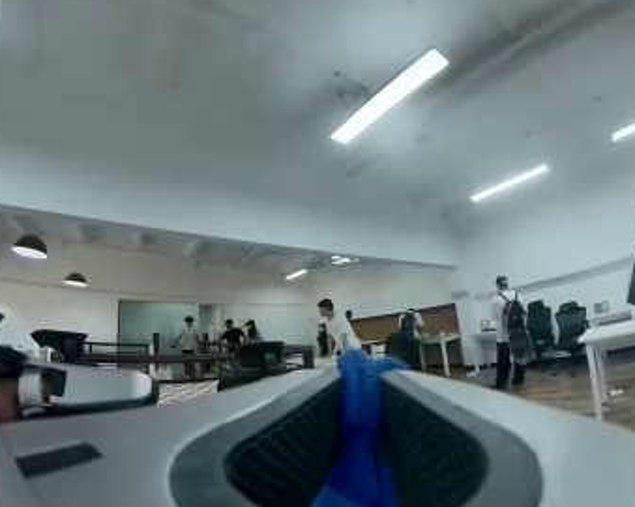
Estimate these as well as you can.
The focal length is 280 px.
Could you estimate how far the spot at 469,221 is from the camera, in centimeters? It's about 528.7 cm away.
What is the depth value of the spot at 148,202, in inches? It's 106.5 in away.
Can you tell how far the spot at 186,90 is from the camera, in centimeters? Approximately 291.4 cm.
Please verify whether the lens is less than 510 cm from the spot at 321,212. Yes
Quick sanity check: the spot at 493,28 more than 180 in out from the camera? No
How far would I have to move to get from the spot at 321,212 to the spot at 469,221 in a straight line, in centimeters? Around 342.0 cm, point to point.
